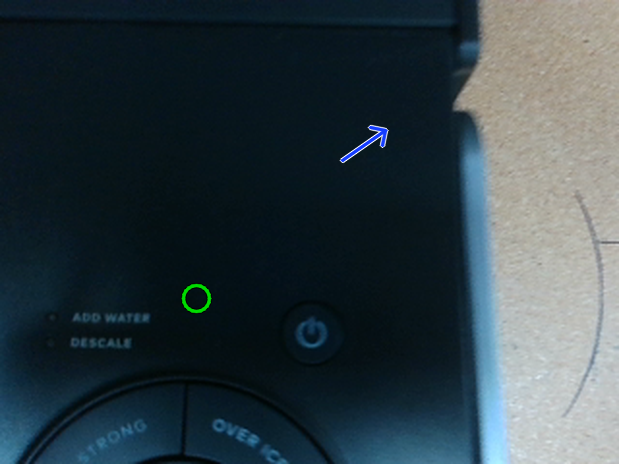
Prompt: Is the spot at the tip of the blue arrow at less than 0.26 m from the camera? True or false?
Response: True

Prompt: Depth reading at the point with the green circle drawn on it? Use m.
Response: 0.116

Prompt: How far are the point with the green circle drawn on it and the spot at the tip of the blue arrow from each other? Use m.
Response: 0.052

